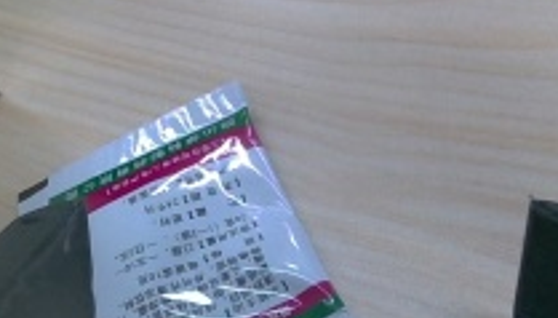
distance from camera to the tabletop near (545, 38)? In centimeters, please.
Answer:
16.1 cm.
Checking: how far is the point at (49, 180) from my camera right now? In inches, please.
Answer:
I'd say 6.3 in.
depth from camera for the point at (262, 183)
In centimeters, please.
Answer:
Roughly 14.5 cm.
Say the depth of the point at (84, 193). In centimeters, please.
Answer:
About 15.3 cm from the camera.
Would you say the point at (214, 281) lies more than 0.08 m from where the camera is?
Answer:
yes
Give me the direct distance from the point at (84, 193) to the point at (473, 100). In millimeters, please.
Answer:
Roughly 105 mm in a straight line.
